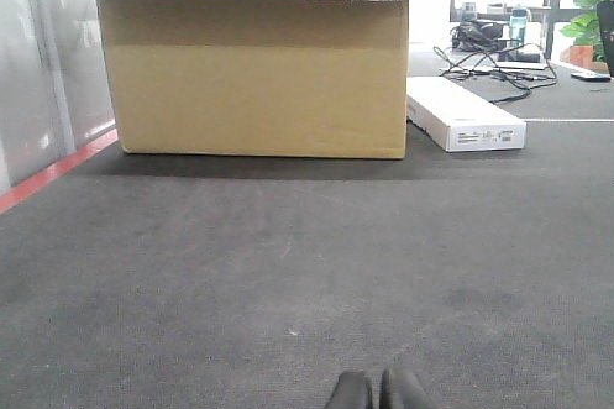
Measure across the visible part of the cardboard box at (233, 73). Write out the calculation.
Actual span ≈ 44.3 cm
Opposite edges: (109, 73), (405, 73)
Apparent span = 405 - 109 = 296 px
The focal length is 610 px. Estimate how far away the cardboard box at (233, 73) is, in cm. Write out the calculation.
Distance from the camera = focal length × actual span / apparent span = 610 × 44.3 / 296 = 91.3 cm
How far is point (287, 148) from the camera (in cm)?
96.9
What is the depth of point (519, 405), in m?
0.40
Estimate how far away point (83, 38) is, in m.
1.11
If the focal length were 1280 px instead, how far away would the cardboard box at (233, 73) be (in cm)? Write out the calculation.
Distance from the camera = focal length × actual span / apparent span = 1280 × 44.3 / 296 = 191.6 cm
